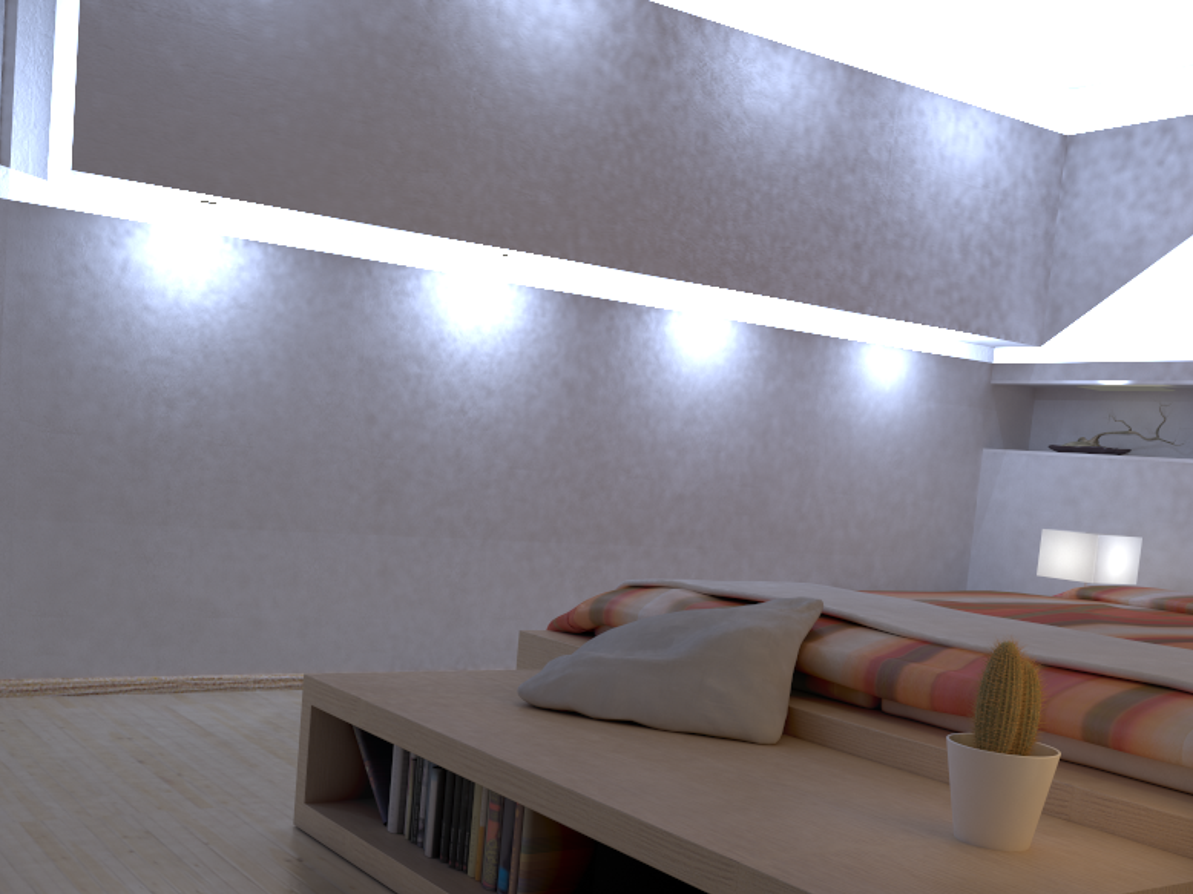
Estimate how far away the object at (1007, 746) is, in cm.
180.9
